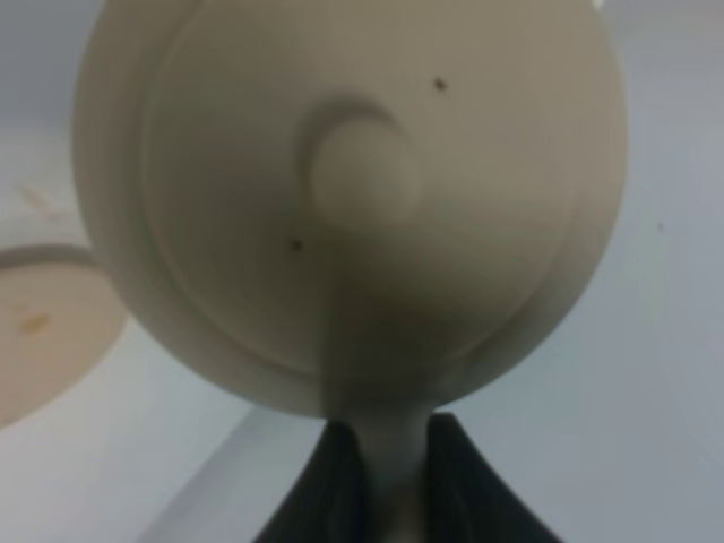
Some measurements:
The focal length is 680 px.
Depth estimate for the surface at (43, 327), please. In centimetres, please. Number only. 27.8
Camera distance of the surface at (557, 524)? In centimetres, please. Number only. 53.3
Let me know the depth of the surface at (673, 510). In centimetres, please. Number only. 52.3
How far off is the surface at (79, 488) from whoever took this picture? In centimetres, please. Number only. 41.6
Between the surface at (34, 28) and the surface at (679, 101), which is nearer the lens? surface at (34, 28)
